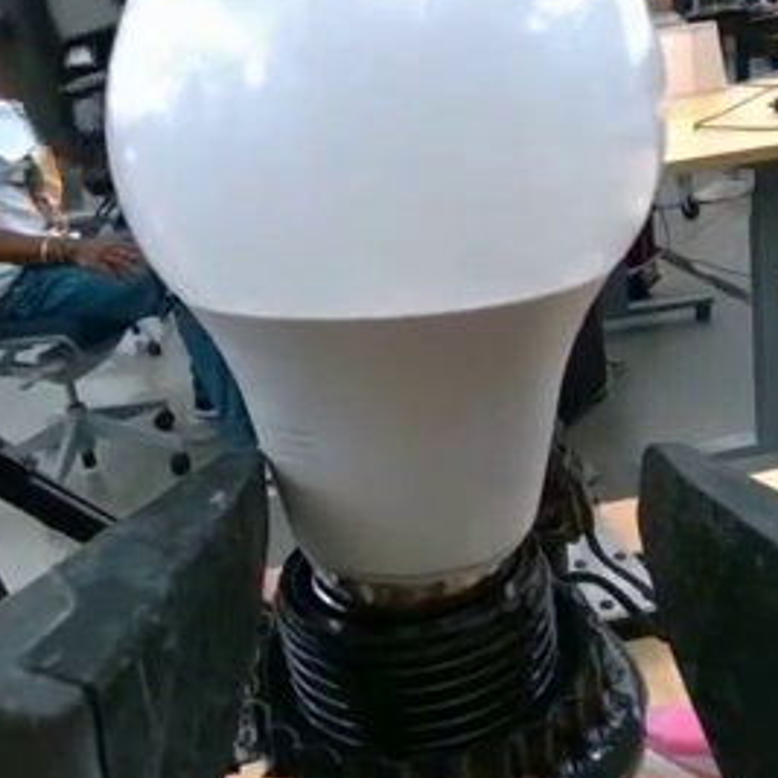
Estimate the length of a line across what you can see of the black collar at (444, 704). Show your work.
Actual size ≈ 4.7 cm
Opposite edges: (273, 771), (615, 638)
Size in the image = √((615 − 273)² + (771 − 638)²) = 367 px
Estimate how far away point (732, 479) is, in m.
0.09
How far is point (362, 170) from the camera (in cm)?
8.3
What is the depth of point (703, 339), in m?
2.97
